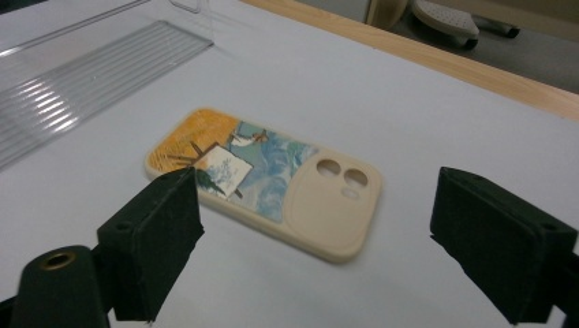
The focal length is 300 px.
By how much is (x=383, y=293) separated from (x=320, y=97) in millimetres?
183

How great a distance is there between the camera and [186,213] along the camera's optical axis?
0.086 meters

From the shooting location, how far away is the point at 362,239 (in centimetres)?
18.9

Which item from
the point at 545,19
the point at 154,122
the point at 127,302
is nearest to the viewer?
the point at 127,302

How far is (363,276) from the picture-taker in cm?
18.3

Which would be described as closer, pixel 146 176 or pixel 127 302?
pixel 127 302

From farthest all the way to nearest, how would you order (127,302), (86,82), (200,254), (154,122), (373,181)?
(86,82), (154,122), (373,181), (200,254), (127,302)

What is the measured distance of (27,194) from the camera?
0.680ft

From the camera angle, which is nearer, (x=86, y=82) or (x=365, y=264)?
(x=365, y=264)

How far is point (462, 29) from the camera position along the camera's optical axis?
5.049 ft

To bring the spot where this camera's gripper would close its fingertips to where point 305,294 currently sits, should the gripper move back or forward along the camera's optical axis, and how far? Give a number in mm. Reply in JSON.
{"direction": "forward", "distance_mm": 62}

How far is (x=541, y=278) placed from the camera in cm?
6.5

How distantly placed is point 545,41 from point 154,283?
2.334 metres

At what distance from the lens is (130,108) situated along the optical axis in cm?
26.8

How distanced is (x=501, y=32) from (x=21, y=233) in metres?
2.263

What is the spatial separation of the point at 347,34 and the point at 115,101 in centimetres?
30.7

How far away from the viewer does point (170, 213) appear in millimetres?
77

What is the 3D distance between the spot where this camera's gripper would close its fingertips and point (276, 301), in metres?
0.096

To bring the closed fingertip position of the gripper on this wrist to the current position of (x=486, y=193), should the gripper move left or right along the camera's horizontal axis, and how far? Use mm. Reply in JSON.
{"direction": "right", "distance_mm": 44}

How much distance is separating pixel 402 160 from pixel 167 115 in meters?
0.207

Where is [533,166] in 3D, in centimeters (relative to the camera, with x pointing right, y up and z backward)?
(20.4, -0.2, -24.6)

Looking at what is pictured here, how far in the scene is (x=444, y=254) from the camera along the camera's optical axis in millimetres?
194

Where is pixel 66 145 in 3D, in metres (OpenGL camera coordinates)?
(-0.179, 0.015, -0.237)

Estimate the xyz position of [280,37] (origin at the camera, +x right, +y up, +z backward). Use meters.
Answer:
(-0.010, 0.152, -0.359)

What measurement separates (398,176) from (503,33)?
206.1cm

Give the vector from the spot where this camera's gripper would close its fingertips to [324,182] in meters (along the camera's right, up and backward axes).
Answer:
(0.017, -0.007, -0.101)

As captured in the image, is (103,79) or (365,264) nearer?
(365,264)
